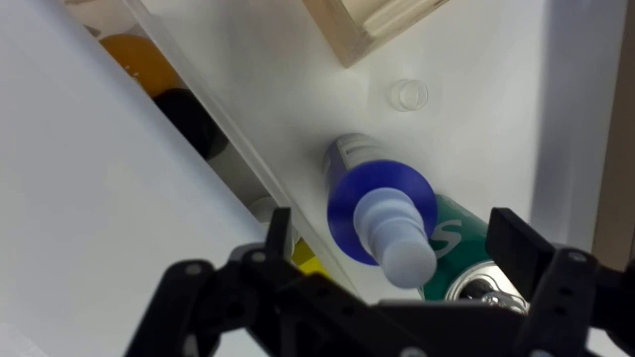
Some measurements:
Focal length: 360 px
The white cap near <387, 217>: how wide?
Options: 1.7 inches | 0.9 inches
0.9 inches

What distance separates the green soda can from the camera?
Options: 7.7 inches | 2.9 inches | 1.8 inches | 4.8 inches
7.7 inches

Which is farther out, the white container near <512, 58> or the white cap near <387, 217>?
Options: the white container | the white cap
the white container

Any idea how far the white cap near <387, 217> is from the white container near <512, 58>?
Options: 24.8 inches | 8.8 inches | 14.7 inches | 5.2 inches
8.8 inches

